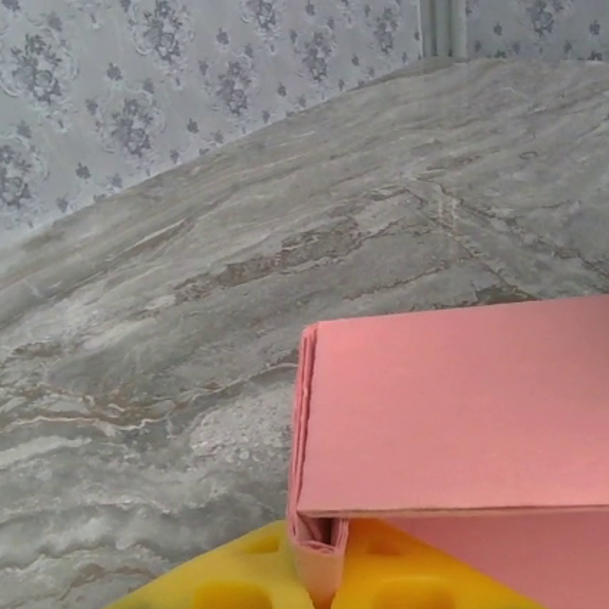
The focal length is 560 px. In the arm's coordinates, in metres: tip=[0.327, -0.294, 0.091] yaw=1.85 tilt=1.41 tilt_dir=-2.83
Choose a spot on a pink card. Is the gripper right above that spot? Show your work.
Pink card: pixel (571, 443)
Going straight down, the gripper lands at: (323, 556)
Error right in the picture ~ 0.034 m
Error up in the picture ~ -0.007 m, ignoring height (the point only appears above the landing spot because of the viewpoint)
Picture right, in the arm's axes = (cos(yaw), sin(yaw)) = (cos(1.85), sin(1.85)) = (-0.276, 0.961)
Picture up, in the arm's axes = (-sin(yaw), cos(yaw)) = (-0.961, -0.276)
Move = error right * picture right + error up * picture up = 0.034 * (-0.276, 0.961) + (-0.007) * (-0.961, -0.276) = (-0.003, 0.035) m
New position = tip + move = (0.327, -0.294) + (-0.003, 0.035) = (0.324, -0.259) m
Distance to move = sqrt((-0.003)**2 + 0.035**2) = 0.035 m
Lined up (within 0.02 m)? 0.035 >= 0.02, so no
